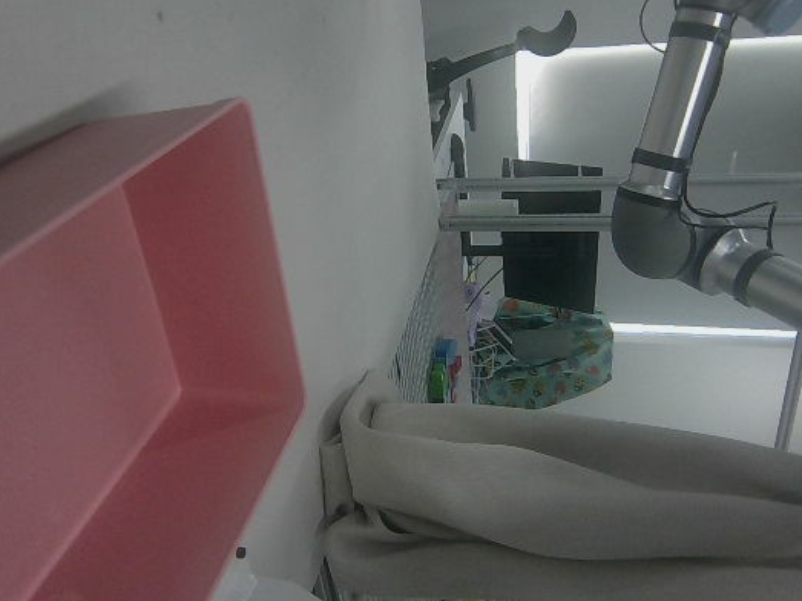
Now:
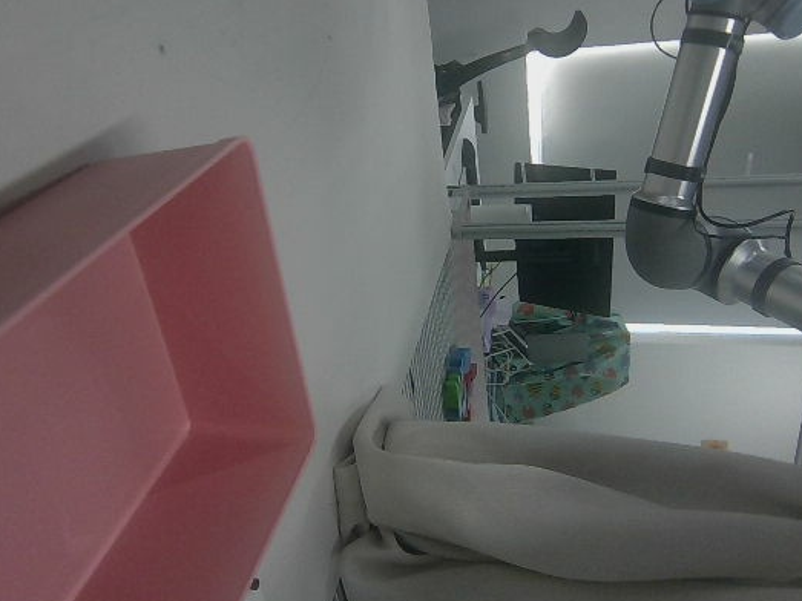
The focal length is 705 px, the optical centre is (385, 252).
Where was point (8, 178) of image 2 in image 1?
[8, 130]
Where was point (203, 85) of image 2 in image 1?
[199, 54]
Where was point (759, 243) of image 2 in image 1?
[742, 233]
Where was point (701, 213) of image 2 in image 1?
[686, 204]
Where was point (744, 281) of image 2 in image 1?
[726, 271]
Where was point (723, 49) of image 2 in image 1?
[710, 42]
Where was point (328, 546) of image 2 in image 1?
[314, 523]
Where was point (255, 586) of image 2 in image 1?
[241, 554]
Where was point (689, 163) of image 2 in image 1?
[675, 154]
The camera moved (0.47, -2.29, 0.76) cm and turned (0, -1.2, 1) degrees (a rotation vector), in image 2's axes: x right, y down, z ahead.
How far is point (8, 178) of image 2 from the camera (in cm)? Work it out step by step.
Same point in image 1: (8, 130)
Lens distortion: small
Without the rotation = (8, 130) rotated by (0, 1.2, -1) degrees = (25, 138)
Parallax in y = 138 − 178 = -40 px
Pixels from centre = 138 − 252 = -114 px
Depth = (focal length × move down − pixels from centre × move ahead) / parallax = (705 × (-2.29) − (-114) × 0.76) / (-40) = (-1614.45 − (-86.64)) / (-40) = -1527.81 / (-40) = 38.2 cm
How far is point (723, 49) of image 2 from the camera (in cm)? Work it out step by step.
Same point in image 1: (710, 42)
Lens distortion: small
Without the rotation = (710, 42) rotated by (0, 1.2, -1) degrees = (724, 34)
Parallax in y = 34 − 49 = -15 px
Pixels from centre = 34 − 252 = -218 px
Depth = (focal length × move down − pixels from centre × move ahead) / parallax = (705 × (-2.29) − (-218) × 0.76) / (-15) = (-1614.45 − (-165.68)) / (-15) = -1448.77 / (-15) = 96.6 cm
